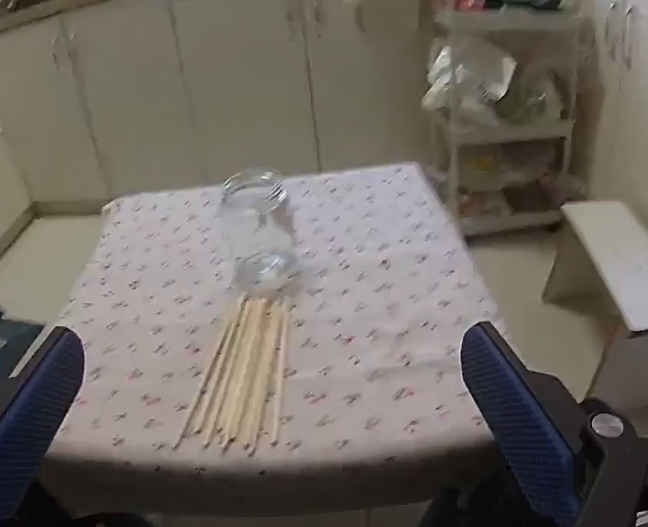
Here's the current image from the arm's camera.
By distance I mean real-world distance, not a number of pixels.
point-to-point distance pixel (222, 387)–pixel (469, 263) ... 28.2 cm.
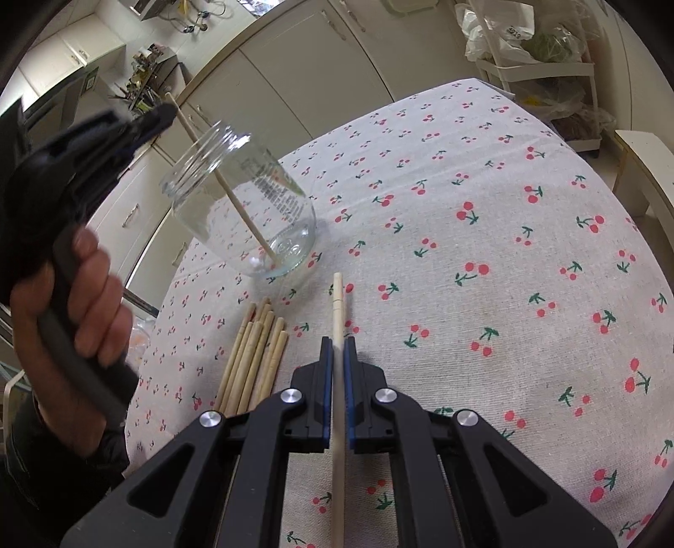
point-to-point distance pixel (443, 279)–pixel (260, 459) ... 11.7 cm.
